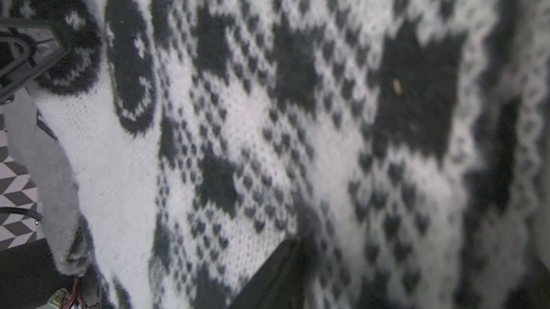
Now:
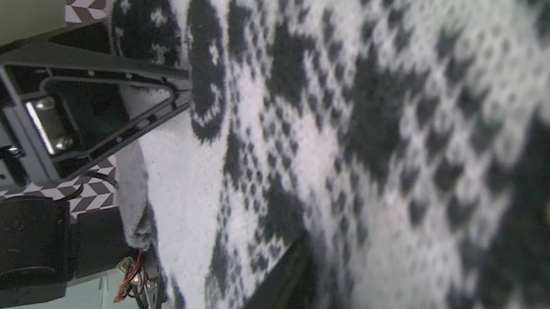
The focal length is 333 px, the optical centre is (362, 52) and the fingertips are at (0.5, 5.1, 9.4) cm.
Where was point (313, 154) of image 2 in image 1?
[244, 115]
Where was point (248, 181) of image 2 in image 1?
[184, 156]
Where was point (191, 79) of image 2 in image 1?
[114, 76]
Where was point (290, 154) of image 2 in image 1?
[219, 122]
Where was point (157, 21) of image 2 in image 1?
[74, 24]
